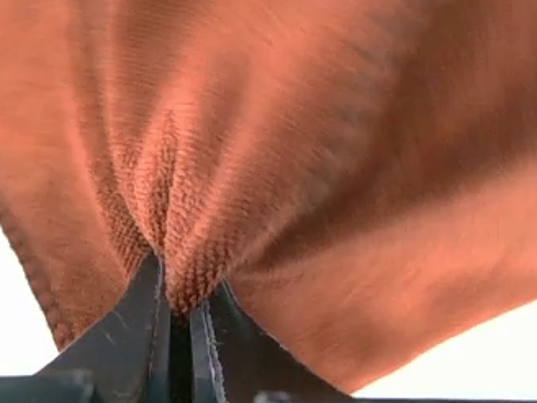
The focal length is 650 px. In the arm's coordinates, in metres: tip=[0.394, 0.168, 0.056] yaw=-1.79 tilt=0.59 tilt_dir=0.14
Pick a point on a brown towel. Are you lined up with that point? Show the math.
Brown towel: pixel (347, 49)
Where the gripper would land: (217, 206)
Error right in the image ≈ 0.034 m
Error up in the image ≈ 0.048 m
Image right, in the arm's axes = (cos(yaw), sin(yaw)) = (cos(-1.79), sin(-1.79)) = (-0.217, -0.976)
Image up, in the arm's axes = (-sin(yaw), cos(yaw)) = (0.976, -0.217)
Move = error right × image right + error up × image up = 0.034 × (-0.217, -0.976) + 0.048 × (0.976, -0.217) = (0.039, -0.044) m
Target = tip + move = (0.394, 0.168) + (0.039, -0.044) = (0.433, 0.124) m
Distance to move = √(0.039² + (-0.044)²) = 0.059 m
Lined up (within 0.02 m)? 0.059 ≥ 0.02, so no
